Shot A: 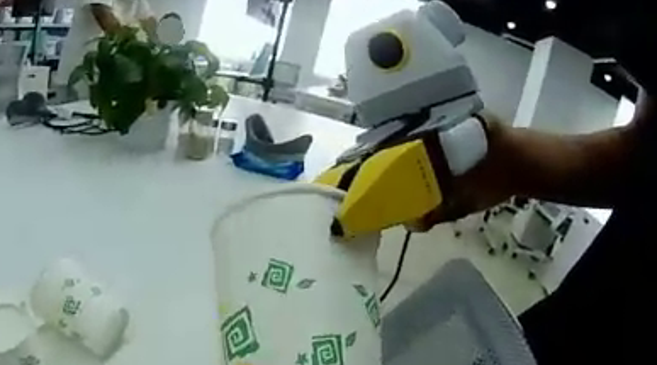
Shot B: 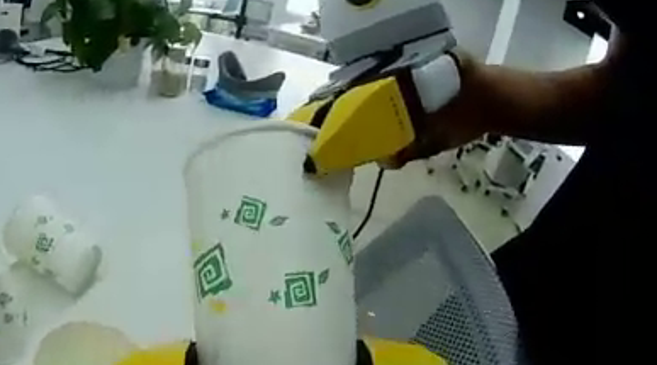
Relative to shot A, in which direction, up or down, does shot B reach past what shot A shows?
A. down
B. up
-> A
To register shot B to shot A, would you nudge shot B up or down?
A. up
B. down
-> B
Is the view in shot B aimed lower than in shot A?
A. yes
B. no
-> A
